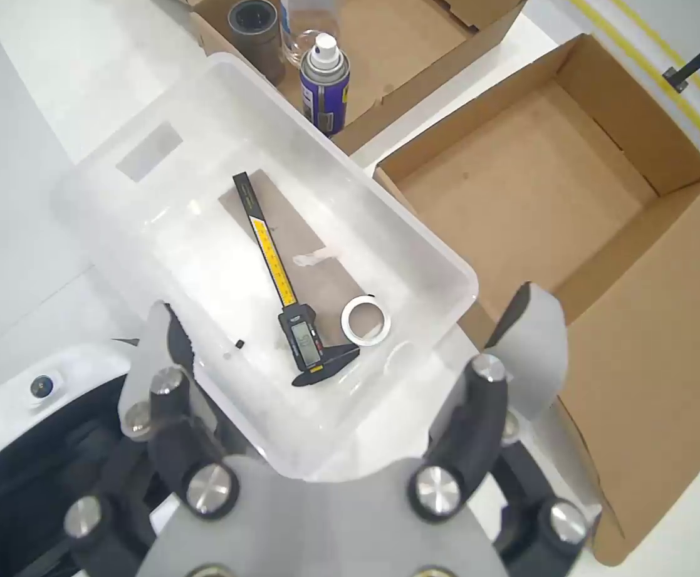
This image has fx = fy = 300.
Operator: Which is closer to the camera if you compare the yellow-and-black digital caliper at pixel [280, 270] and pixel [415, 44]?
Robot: The yellow-and-black digital caliper at pixel [280, 270].
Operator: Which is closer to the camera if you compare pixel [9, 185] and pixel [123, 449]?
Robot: Pixel [123, 449].
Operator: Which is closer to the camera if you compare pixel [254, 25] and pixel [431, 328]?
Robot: Pixel [431, 328].
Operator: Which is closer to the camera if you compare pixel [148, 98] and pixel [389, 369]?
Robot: Pixel [389, 369].
